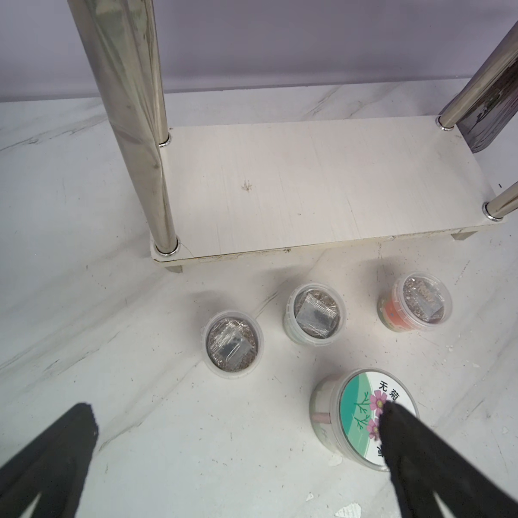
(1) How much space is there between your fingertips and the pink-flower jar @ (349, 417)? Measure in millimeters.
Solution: about 230 mm
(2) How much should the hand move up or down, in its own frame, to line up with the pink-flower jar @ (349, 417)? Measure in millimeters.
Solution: down 166 mm
